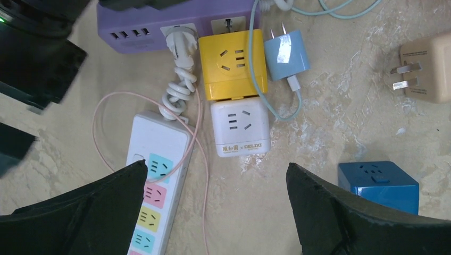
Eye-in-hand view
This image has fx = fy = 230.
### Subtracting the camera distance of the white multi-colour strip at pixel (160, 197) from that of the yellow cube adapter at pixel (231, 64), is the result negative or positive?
negative

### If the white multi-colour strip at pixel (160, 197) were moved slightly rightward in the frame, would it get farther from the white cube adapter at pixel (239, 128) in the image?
no

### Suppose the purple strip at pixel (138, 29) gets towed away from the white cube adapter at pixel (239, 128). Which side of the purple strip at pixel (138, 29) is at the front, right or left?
left

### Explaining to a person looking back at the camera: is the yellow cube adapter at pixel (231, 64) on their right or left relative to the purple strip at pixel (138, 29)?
left

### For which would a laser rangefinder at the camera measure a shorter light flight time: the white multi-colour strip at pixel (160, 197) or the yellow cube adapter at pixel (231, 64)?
the yellow cube adapter

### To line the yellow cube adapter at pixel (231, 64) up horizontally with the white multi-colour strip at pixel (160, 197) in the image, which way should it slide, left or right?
left

